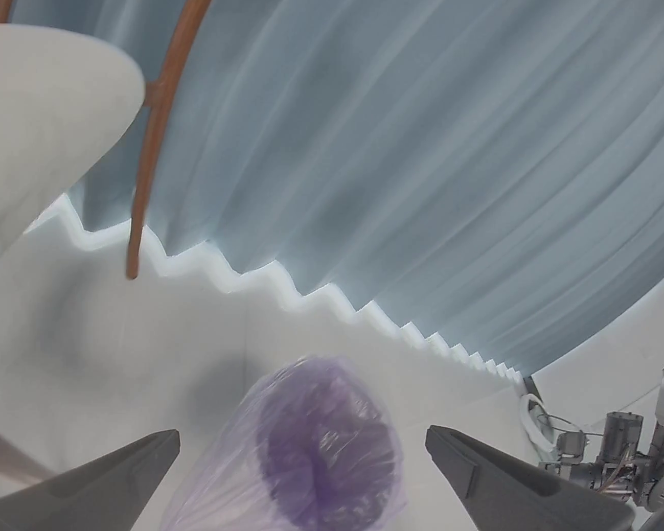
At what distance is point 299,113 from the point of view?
1.536ft

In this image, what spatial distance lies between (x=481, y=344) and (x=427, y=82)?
1.19 m

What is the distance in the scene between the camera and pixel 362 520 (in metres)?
0.22

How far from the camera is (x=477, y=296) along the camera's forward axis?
0.92 metres

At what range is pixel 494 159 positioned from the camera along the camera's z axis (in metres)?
0.58

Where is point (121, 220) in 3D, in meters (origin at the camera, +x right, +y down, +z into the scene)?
(-0.502, -0.126, 0.520)

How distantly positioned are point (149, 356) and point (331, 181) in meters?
0.53

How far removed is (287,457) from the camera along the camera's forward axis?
253 millimetres

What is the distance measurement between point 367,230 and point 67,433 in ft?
2.26

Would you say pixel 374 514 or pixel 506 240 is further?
pixel 506 240

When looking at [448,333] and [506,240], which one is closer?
[506,240]

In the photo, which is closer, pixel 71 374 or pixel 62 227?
pixel 71 374

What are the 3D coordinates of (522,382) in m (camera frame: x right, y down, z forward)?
(1.535, 0.853, 1.728)

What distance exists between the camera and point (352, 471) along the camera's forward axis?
11.33 inches

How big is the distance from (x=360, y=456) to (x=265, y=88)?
1.976 feet

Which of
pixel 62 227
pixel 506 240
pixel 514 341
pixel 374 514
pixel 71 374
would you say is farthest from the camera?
pixel 514 341

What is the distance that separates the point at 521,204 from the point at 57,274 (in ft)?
3.78

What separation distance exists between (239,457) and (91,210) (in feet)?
1.93

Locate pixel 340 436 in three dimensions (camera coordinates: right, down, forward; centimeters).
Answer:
(1.8, 24.2, 32.8)

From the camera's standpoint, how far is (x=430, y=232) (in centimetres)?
70.0

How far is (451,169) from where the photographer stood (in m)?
0.63

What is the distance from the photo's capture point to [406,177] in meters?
0.54

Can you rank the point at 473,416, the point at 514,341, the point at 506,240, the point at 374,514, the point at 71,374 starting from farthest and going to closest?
the point at 514,341
the point at 473,416
the point at 506,240
the point at 71,374
the point at 374,514
